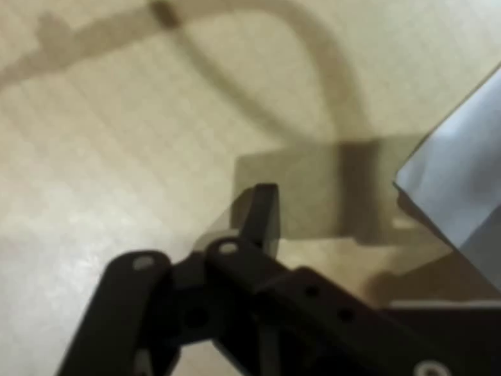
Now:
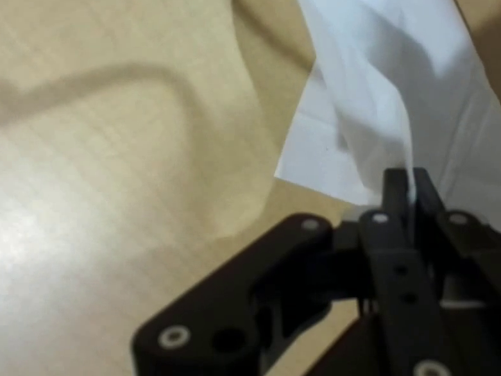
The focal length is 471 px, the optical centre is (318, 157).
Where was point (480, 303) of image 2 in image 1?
on the gripper
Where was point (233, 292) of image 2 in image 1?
on the gripper
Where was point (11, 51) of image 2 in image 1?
[202, 145]
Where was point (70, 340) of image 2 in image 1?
out of view
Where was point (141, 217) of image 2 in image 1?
hidden
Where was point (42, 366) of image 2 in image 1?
out of view
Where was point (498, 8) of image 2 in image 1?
out of view
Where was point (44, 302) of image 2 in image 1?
out of view
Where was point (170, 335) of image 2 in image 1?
on the gripper
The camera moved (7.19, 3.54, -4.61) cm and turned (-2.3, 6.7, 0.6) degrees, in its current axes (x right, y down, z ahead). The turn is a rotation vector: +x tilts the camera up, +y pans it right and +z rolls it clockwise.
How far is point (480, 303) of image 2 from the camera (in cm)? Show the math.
In image 1: it moves with the camera, so can't triangulate
Depth ≈ 10.0 cm
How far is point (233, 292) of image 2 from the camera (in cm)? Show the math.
In image 1: it moves with the camera, so can't triangulate
Depth ≈ 9.9 cm
